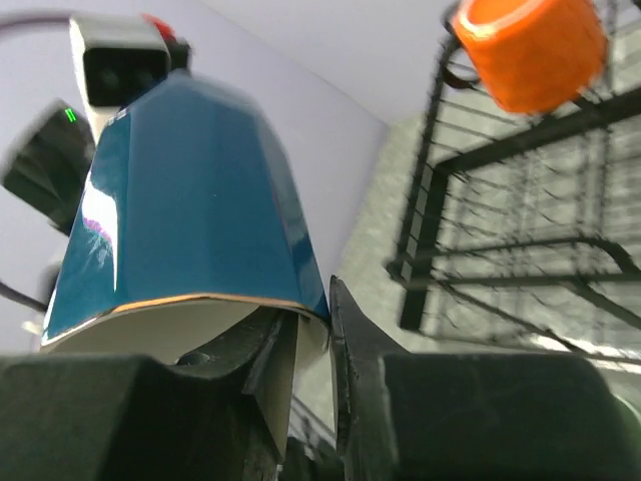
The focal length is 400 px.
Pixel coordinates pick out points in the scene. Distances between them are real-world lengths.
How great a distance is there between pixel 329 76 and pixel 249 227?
0.897m

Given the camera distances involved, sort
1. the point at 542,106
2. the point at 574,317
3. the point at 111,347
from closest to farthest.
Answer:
the point at 111,347 → the point at 542,106 → the point at 574,317

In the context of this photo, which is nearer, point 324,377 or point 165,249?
point 165,249

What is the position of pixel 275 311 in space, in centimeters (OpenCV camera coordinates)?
(-1.4, 2.0, 10.7)

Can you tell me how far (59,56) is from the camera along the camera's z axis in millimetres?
704

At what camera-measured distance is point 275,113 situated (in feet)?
2.941

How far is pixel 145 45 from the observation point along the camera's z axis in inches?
7.90

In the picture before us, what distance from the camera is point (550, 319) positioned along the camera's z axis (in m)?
0.451

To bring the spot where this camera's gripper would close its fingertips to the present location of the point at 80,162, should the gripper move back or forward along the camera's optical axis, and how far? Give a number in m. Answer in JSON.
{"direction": "forward", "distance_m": 0.107}

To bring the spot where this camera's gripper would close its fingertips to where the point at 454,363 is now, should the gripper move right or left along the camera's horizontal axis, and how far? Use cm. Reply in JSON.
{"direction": "right", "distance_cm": 1.6}

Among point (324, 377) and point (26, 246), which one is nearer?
point (26, 246)

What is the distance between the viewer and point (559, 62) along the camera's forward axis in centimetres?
28.6

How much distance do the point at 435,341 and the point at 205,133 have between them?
541mm

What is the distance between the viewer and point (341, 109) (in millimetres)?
973

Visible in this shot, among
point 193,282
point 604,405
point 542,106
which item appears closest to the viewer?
point 604,405

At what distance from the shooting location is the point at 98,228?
0.370ft

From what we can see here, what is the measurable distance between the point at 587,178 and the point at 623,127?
0.069 metres

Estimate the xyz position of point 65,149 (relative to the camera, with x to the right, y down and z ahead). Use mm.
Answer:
(-170, -57, 251)

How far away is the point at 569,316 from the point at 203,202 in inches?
17.69

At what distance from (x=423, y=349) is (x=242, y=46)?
2.390 ft

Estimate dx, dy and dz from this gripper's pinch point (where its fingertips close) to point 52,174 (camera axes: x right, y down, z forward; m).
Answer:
(-0.175, -0.060, 0.105)

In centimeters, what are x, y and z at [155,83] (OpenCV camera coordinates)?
(-9.6, -8.6, 21.7)

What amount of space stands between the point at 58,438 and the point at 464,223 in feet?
2.108

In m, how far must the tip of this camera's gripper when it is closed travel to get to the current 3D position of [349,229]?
0.824

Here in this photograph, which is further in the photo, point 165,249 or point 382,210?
point 382,210

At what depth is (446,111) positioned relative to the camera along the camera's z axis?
2.667ft

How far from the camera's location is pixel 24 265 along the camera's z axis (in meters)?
0.674
